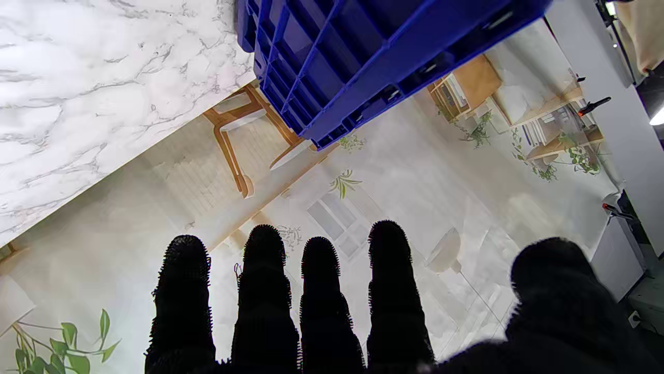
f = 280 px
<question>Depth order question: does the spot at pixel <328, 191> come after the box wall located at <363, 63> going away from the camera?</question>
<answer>yes</answer>
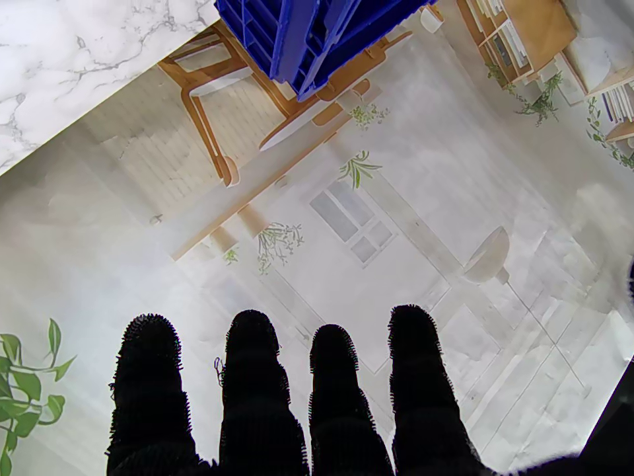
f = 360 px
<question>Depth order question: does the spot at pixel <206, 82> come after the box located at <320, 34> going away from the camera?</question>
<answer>yes</answer>
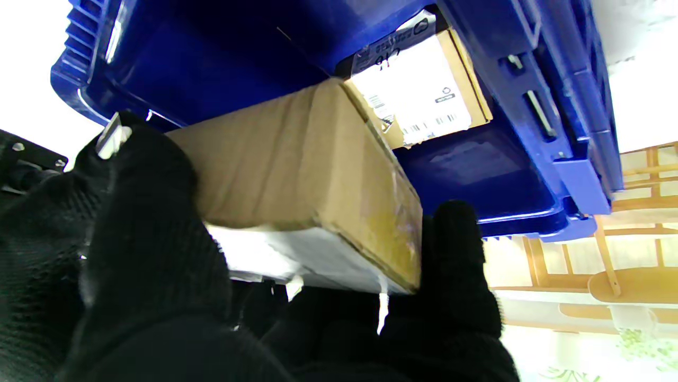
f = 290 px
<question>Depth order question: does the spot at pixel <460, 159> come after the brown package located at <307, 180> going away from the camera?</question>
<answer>yes</answer>
